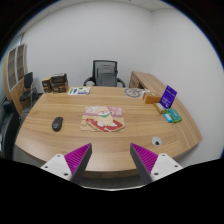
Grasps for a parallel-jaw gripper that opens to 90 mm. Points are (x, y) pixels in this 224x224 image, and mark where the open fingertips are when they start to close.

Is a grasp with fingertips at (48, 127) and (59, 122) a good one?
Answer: No

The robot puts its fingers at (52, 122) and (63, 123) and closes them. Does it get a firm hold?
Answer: Yes

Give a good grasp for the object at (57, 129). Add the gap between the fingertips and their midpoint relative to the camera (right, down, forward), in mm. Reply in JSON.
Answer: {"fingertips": [[51, 129], [63, 124]], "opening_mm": 84, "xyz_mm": [-318, 89, 431]}

